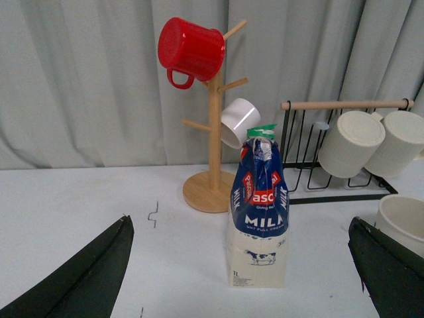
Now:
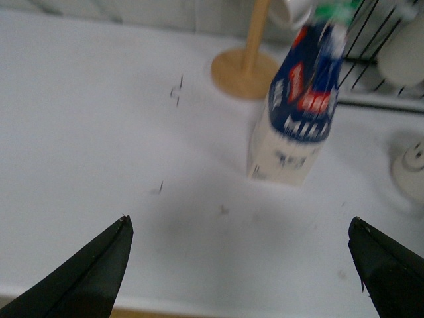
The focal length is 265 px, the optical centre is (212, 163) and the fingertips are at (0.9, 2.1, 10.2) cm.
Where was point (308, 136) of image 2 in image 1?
[268, 230]
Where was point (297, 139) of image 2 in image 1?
[260, 236]
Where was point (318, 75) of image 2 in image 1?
[257, 177]
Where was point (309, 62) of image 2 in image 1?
[253, 170]
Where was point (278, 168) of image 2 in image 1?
[254, 269]
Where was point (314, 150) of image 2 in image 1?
[279, 243]
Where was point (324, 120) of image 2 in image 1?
[277, 212]
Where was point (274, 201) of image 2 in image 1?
[260, 307]
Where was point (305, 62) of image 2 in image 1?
[251, 170]
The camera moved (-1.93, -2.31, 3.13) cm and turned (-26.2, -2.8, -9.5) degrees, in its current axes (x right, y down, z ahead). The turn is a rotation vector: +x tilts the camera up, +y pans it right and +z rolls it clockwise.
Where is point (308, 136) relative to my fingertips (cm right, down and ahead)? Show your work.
Match in image 1: (268, 230)
Lens distortion: small
Without the rotation = (268, 230) rotated by (26.2, 2.8, 9.5) degrees = (279, 117)
Parallax in x = 279 − 308 = -29 px
Pixels from centre = 279 − 212 = 67 px
Depth = (focal length × move right − pixels from centre × move ahead) ÷ parallax = (265 × (-1.93) − 67 × 3.13) ÷ (-29) = (-511.45 − 209.71) ÷ (-29) = -721.16 ÷ (-29) = 24.9 cm
Right of the camera = (x − centre x) × depth ÷ focal length = (308 − 212) × 24.9 ÷ 265 = 9.0 cm
Down from the camera = (y − centre y) × depth ÷ focal length = (136 − 163) × 24.9 ÷ 265 = -2.5 cm
Offset = (right, down, depth) − fingertips = (9.0, -2.5, 24.9) − (0.9, 2.1, 10.2) = (8.1, -4.6, 14.7) cm
Would the fingertips close on that exact spot? no
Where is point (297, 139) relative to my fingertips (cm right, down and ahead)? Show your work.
Match in image 1: (260, 236)
Lens distortion: small
Without the rotation = (260, 236) rotated by (26.2, 2.8, 9.5) degrees = (270, 121)
Parallax in x = 270 − 297 = -27 px
Pixels from centre = 270 − 212 = 58 px
Depth = (focal length × move right − pixels from centre × move ahead) ÷ parallax = (265 × (-1.93) − 58 × 3.13) ÷ (-27) = (-511.45 − 181.54) ÷ (-27) = -692.99 ÷ (-27) = 25.7 cm
Right of the camera = (x − centre x) × depth ÷ focal length = (297 − 212) × 25.7 ÷ 265 = 8.2 cm
Down from the camera = (y − centre y) × depth ÷ focal length = (139 − 163) × 25.7 ÷ 265 = -2.3 cm
Offset = (right, down, depth) − fingertips = (8.2, -2.3, 25.7) − (0.9, 2.1, 10.2) = (7.3, -4.4, 15.5) cm
Would the fingertips close on that exact spot? no
